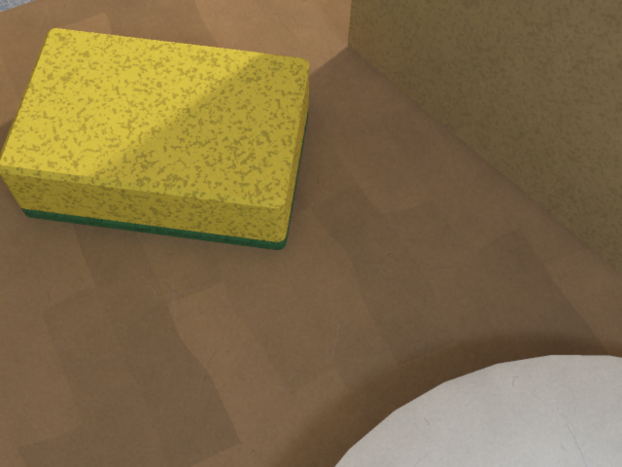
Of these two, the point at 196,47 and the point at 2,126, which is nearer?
the point at 196,47

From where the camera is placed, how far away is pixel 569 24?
0.803ft

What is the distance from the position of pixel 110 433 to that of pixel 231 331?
2.17 inches

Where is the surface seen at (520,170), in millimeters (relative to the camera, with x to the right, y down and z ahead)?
(83, -25, 312)

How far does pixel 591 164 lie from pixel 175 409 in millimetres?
170

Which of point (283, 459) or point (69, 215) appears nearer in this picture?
point (283, 459)

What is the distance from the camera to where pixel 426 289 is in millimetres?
299

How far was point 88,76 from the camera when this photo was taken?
11.76 inches

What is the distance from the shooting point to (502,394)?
263mm

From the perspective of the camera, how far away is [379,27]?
0.33m

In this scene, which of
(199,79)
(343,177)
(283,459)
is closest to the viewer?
(283,459)

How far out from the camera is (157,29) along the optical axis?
35.7cm

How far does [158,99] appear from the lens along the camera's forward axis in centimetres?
29.4

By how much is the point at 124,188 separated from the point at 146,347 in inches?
2.30

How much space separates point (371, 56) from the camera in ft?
1.13

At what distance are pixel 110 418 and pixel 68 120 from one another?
0.11 m

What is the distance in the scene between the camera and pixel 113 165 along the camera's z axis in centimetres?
28.0

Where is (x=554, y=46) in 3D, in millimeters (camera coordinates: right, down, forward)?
(79, -61, 255)

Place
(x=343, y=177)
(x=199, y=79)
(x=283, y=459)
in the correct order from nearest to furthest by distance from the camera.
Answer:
(x=283, y=459) → (x=199, y=79) → (x=343, y=177)

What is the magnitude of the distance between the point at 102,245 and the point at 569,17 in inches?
7.34

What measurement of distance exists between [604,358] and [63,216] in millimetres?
205

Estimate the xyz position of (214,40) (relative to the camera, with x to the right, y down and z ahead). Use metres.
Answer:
(-0.043, -0.087, 0.354)

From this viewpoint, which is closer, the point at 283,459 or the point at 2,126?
the point at 283,459
